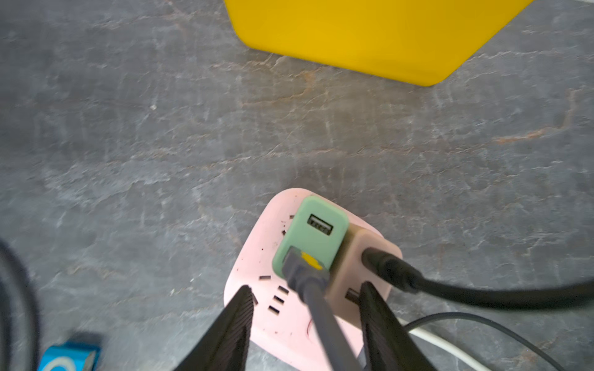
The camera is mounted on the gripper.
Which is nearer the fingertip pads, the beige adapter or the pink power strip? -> beige adapter
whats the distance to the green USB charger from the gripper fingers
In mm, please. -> 31
